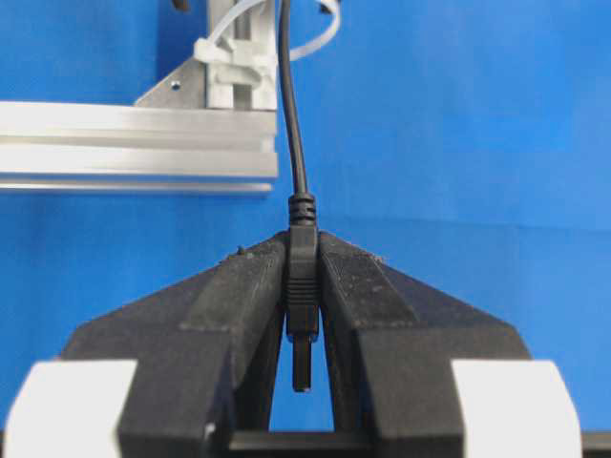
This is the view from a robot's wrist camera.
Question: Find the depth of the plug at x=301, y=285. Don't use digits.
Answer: Fourteen centimetres.

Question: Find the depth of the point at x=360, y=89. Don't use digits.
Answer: Thirty centimetres.

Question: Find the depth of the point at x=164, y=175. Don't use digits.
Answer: Twenty-four centimetres.

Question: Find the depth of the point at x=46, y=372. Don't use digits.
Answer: Seven centimetres.

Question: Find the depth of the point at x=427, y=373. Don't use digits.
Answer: Seven centimetres.

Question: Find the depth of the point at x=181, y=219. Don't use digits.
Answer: Twenty-seven centimetres.

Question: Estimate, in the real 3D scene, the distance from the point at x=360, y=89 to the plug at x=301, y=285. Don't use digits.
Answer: Eighteen centimetres.

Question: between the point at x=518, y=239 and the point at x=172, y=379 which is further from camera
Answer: The point at x=518, y=239.

